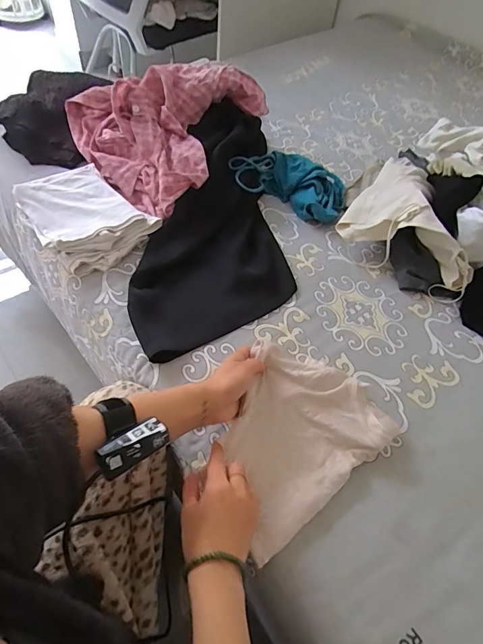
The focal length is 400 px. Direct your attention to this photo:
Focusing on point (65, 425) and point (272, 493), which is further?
point (272, 493)

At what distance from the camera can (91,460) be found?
38.6 centimetres

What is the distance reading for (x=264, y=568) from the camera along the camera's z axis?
475 millimetres

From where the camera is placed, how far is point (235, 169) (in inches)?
32.48

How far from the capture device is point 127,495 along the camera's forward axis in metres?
0.520

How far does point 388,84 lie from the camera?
119.2 centimetres

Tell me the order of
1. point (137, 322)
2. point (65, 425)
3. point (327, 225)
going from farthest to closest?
1. point (327, 225)
2. point (137, 322)
3. point (65, 425)

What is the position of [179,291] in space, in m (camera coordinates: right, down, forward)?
(-0.105, -0.052, 0.685)

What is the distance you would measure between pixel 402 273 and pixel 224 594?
598 millimetres

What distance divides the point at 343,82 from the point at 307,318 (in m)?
0.896

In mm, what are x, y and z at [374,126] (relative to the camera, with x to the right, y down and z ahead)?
(367, -538, 1107)

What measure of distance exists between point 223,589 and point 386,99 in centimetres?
125.3

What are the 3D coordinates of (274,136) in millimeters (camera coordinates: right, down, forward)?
(84, -476, 1030)

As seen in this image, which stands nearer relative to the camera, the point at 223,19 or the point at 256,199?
the point at 256,199

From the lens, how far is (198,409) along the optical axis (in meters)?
0.486

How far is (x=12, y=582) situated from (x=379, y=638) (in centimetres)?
38.6

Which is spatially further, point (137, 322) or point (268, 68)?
point (268, 68)

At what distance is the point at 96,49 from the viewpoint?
1.737m

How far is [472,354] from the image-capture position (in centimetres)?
67.9

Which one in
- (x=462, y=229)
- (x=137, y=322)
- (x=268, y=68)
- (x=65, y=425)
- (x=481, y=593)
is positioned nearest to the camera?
(x=65, y=425)

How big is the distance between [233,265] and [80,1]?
4.750ft

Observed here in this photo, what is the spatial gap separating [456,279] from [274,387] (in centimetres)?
40.4

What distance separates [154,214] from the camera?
0.776 m
